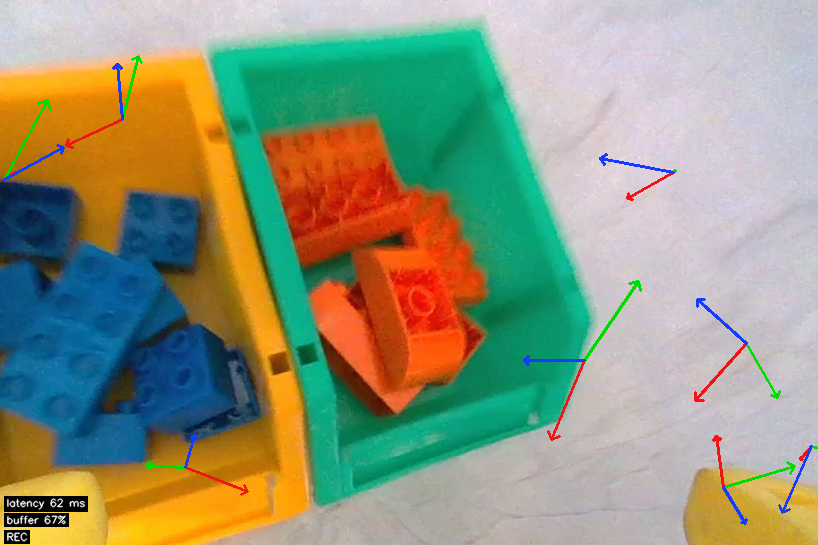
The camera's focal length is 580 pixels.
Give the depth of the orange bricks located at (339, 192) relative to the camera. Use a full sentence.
The distance between the lens and the orange bricks located at (339, 192) is 27 centimetres.
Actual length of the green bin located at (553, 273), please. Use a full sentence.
The length of the green bin located at (553, 273) is about 18 centimetres.
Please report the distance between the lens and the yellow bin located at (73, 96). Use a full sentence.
The depth at the yellow bin located at (73, 96) is 20 centimetres.
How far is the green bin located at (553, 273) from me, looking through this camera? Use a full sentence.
Along the camera's viewing axis, the green bin located at (553, 273) is 24 centimetres out.
